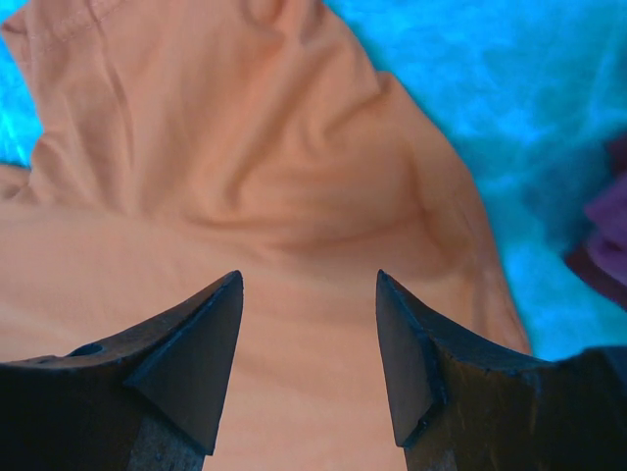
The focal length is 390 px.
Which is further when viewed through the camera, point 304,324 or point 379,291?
point 304,324

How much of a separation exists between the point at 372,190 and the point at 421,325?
98 millimetres

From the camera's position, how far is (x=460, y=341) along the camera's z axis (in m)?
0.082

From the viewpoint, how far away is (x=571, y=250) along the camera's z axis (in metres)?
0.166

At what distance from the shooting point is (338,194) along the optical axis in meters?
0.183

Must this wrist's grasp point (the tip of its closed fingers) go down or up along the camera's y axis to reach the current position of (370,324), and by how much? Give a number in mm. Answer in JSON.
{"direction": "down", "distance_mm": 30}

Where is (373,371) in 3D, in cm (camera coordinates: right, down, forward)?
(2.9, 7.6, 21.3)

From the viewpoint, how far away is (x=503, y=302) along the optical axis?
190 millimetres

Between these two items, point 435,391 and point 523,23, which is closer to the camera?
point 435,391

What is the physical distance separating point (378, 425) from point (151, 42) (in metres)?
0.234

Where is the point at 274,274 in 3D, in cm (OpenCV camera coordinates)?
(-2.4, 2.1, 20.2)

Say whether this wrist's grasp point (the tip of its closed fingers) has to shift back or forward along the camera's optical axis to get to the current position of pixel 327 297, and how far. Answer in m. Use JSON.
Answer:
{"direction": "forward", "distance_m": 0.053}

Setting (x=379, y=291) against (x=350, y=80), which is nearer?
(x=379, y=291)

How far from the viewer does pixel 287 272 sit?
0.201 m

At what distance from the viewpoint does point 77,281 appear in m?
0.222

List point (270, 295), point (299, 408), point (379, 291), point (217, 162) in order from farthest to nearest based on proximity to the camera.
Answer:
point (299, 408) > point (270, 295) > point (217, 162) > point (379, 291)

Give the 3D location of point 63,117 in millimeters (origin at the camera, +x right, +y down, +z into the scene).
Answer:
(-129, -58, 190)

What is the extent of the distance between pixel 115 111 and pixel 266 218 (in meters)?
0.090

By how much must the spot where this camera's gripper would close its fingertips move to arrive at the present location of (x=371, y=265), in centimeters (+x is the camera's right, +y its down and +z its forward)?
(3.0, -0.2, 4.4)

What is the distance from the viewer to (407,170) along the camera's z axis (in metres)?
0.175

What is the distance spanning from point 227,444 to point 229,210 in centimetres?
15.9

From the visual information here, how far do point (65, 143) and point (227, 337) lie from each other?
0.144 m

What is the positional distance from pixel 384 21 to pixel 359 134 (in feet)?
0.153

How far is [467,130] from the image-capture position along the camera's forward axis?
0.166 metres

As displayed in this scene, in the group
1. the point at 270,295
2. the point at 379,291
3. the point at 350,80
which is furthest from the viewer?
the point at 270,295

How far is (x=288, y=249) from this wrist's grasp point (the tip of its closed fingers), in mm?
50

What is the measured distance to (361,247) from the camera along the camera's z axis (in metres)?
0.191
